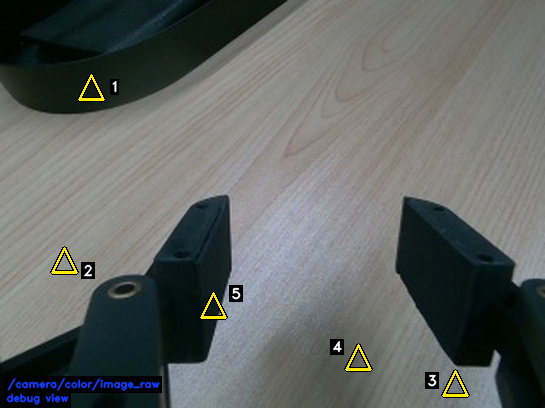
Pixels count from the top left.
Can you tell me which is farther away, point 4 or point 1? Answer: Point 1
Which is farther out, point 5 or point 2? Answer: Point 2
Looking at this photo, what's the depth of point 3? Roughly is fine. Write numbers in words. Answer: Eleven centimetres
